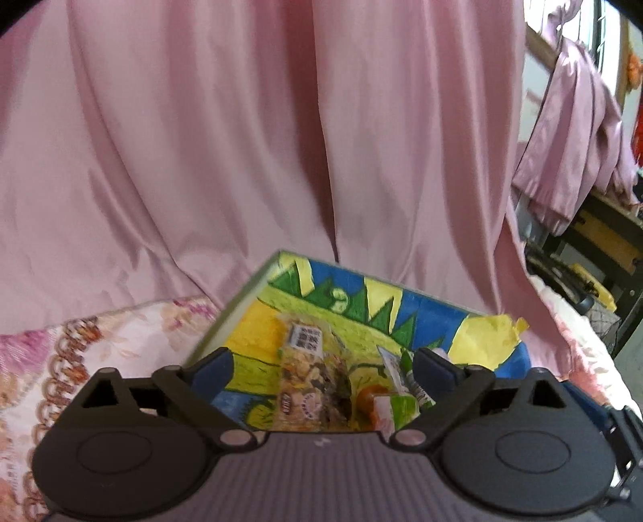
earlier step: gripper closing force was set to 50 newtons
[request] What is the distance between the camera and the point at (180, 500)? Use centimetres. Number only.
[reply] 3.7
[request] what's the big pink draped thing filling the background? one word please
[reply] curtain
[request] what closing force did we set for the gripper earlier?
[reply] 50 newtons
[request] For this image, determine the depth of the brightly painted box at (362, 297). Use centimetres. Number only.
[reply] 38.8
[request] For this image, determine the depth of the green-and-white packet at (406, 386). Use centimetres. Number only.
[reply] 21.3
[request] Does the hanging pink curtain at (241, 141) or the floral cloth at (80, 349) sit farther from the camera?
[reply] hanging pink curtain
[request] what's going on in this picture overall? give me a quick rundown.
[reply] a dark gripper is reaching toward a colourfully painted box with some packaged items in it. the box is sitting by a floral fabric, with pink cloth hanging behind it. off to the right there's a bright window area and some dark furniture.
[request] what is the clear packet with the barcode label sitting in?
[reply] the colourful painted box
